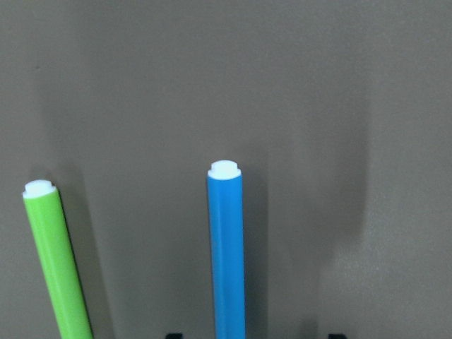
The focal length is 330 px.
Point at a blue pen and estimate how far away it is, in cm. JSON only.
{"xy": [224, 174], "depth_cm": 14.5}
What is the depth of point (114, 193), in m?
0.167
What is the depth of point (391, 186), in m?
0.150
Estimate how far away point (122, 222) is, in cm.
17.1
